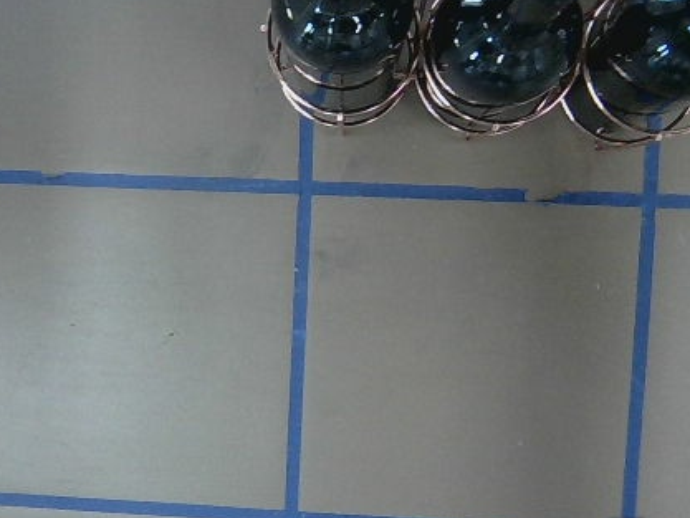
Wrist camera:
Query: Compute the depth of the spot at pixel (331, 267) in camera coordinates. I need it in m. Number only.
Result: 0.545
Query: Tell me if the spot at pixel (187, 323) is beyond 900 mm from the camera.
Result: no
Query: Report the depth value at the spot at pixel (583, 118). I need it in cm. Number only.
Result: 48.7
